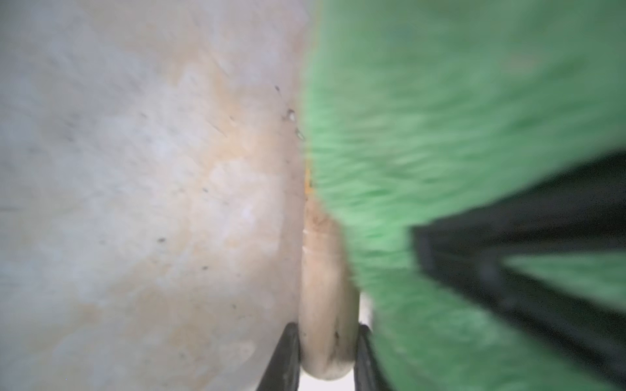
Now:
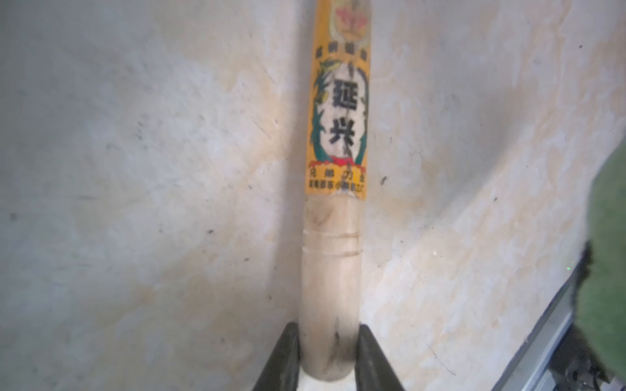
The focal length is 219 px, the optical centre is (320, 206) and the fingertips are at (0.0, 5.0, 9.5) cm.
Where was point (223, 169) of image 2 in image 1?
[172, 171]
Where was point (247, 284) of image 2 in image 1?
[207, 294]
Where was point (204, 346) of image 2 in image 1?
[161, 363]
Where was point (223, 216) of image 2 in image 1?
[175, 223]
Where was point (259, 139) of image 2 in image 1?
[213, 138]
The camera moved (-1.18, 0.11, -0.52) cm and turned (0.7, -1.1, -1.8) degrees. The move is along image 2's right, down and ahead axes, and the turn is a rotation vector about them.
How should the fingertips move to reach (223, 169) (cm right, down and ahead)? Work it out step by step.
Same point in image 1: (172, 171)
Lens distortion: small
Corrected for the turn = (172, 171) rotated by (-0.7, 1.1, 1.8) degrees = (179, 170)
Disparity in x = 179 − 223 = -44 px
Pixels from centre = 179 − 320 = -141 px
Depth = (focal length × move right − pixels from centre × move ahead) / disparity = (219 × (-1.18) − (-141) × (-0.52)) / (-44) = (-258.42 − 73.32) / (-44) = -331.74 / (-44) = 7.5 cm
Right of the camera = (x − centre x) × depth / focal length = (223 − 320) × 7.5 / 219 = -3.3 cm
Down from the camera = (y − centre y) × depth / focal length = (169 − 206) × 7.5 / 219 = -1.3 cm
Offset = (right, down, depth) − fingertips = (-3.3, -1.3, 7.5) − (0.0, 5.0, 9.5) = (-3.3, -6.3, -2.0) cm
Would closing now pinch that exact spot? no
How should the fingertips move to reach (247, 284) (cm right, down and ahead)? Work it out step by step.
Same point in image 1: (207, 294)
Lens distortion: small
Corrected for the turn = (207, 294) rotated by (-0.7, 1.1, 1.8) degrees = (209, 293)
Disparity in x = 209 − 247 = -38 px
Pixels from centre = 209 − 320 = -111 px
Depth = (focal length × move right − pixels from centre × move ahead) / disparity = (219 × (-1.18) − (-111) × (-0.52)) / (-38) = (-258.42 − 57.72) / (-38) = -316.14 / (-38) = 8.3 cm
Right of the camera ≈ -2.8 cm
Down from the camera ≈ 2.8 cm
Offset = (right, down, depth) − fingertips = (-2.8, 2.8, 8.3) − (0.0, 5.0, 9.5) = (-2.8, -2.2, -1.2) cm
Would closing now pinch that exact spot? no
